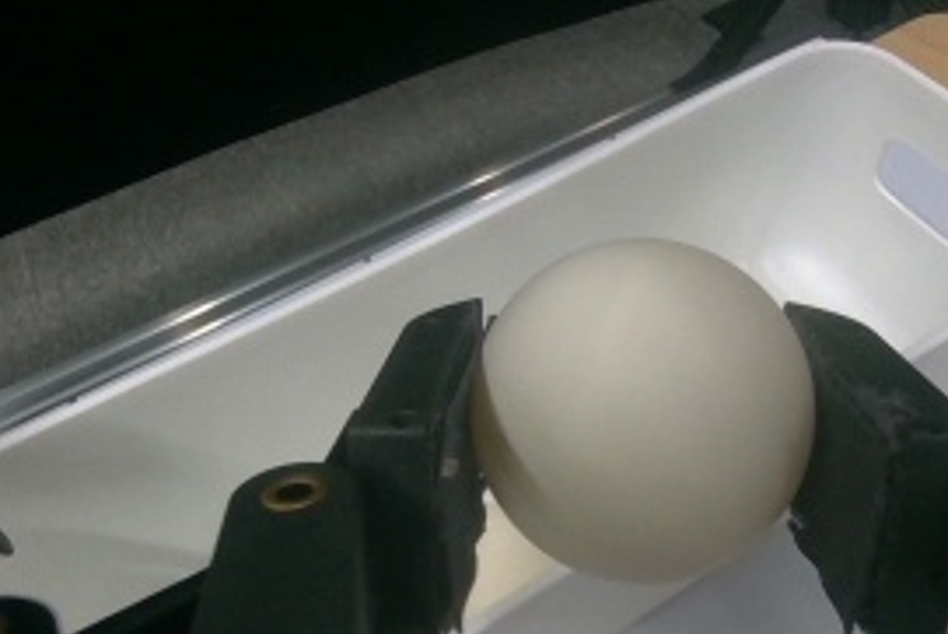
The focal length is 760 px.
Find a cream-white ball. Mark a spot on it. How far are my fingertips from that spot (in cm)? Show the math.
Where the fingertips would meet: pixel (615, 369), depth ≈ 11.2 cm
Cream-white ball: pixel (641, 411), depth ≈ 8.3 cm
Ahead = object depth - fingertip depth = 8.3 - 11.2 = -2.9 cm
Right of the fingertips ≈ 0.1 cm
Down from the fingertips ≈ 0.3 cm
Distance = √(ahead² + right² + down²) = √((-2.9)² + 0.1² + 0.3²) = 2.9 cm
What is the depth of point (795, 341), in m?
0.09
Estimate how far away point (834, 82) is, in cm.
23.4
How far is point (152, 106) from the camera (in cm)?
105.6
